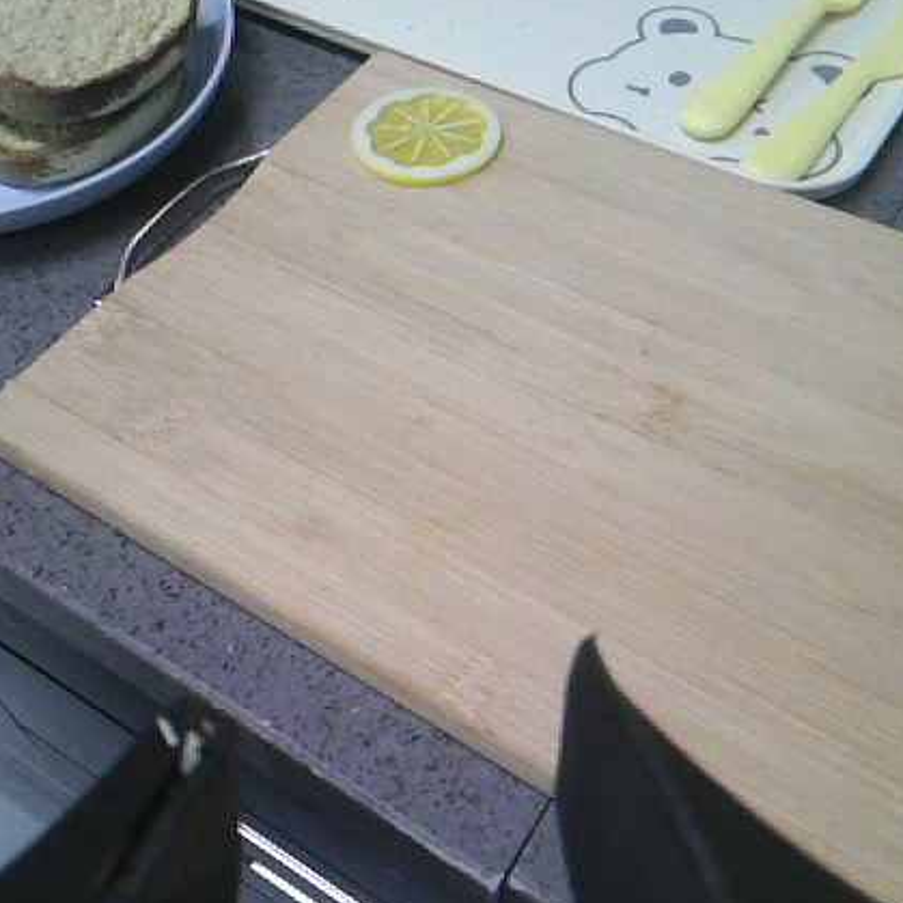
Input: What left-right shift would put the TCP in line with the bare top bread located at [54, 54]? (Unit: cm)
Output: From here, 12.4cm left.
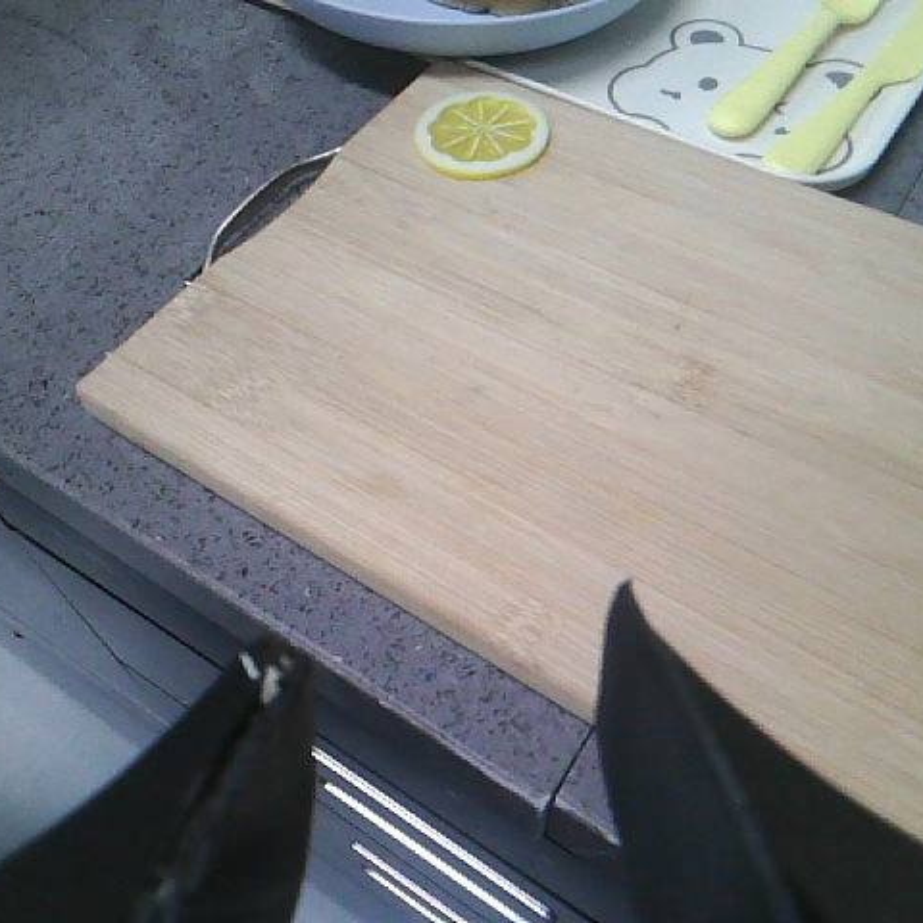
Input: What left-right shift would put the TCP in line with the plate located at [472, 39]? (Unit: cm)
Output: From here, 1.3cm right.
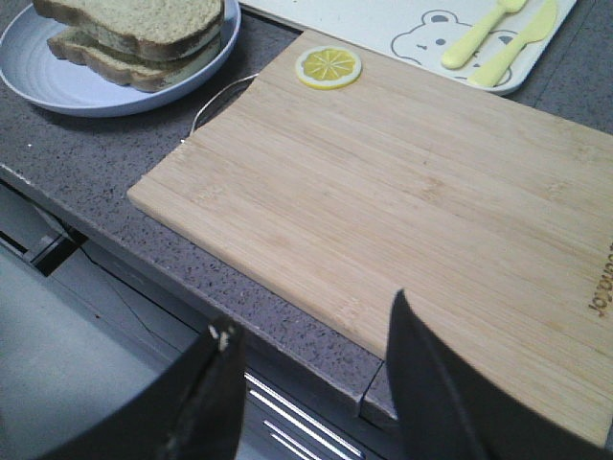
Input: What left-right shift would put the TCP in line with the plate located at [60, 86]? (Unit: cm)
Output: From here, 23.1cm left.
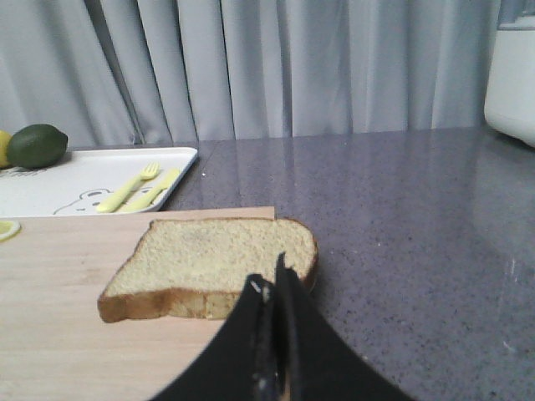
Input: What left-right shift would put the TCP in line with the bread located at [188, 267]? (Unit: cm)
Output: From here, 5.8cm left.
